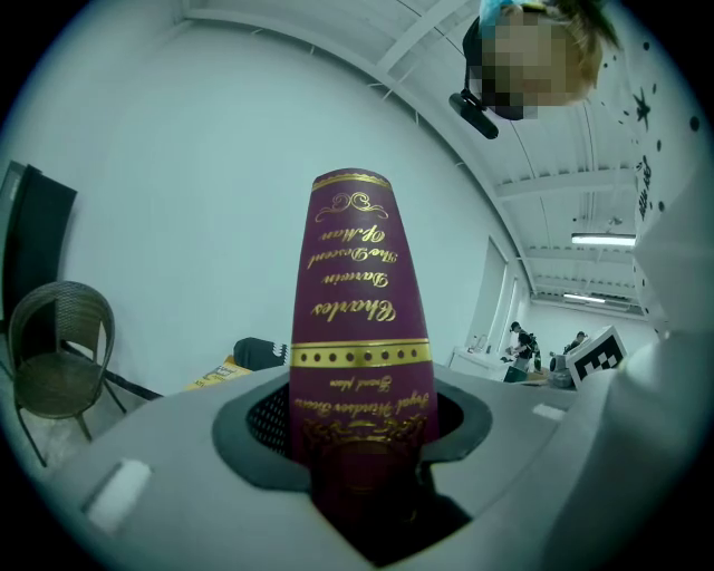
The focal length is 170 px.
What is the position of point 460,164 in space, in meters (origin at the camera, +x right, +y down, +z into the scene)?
(1.119, -1.296, 1.436)

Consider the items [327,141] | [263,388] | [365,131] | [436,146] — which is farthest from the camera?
[436,146]

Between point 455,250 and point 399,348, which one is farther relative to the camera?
point 455,250

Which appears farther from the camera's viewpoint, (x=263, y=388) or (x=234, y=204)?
(x=234, y=204)

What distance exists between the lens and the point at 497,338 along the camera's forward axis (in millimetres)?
2595

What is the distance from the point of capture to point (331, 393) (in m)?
0.063

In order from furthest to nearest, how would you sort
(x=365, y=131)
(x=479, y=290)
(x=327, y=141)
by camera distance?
(x=479, y=290) → (x=365, y=131) → (x=327, y=141)

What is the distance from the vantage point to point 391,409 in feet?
0.198

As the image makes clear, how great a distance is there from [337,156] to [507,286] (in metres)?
3.519

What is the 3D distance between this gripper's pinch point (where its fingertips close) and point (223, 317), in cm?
87.6

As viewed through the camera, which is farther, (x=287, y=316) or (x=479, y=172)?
(x=479, y=172)

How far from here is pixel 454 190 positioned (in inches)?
55.24

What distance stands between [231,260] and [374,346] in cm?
87.1

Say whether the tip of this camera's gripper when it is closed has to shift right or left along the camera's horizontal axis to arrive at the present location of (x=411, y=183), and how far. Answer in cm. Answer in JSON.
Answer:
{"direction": "right", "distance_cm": 40.0}

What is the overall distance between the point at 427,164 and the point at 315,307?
165.7 cm

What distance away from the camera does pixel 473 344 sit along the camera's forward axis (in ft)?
5.090

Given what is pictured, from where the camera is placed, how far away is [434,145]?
4.067 ft

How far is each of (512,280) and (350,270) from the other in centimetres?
396.0

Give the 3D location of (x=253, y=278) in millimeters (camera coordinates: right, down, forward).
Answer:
(-501, -25, 742)

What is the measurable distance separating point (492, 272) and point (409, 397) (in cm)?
291.9

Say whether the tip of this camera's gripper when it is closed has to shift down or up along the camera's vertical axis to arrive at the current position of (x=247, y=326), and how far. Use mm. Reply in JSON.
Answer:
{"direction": "down", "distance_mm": 161}

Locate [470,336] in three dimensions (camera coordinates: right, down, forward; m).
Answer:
(1.453, 0.683, 1.877)

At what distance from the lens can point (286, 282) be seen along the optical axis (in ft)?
2.686

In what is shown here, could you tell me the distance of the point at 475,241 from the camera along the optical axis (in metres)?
1.646

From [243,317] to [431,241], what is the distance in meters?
1.375

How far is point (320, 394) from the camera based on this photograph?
64mm

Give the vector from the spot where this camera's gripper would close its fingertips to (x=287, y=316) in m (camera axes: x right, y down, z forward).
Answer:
(-0.373, 0.119, 0.724)
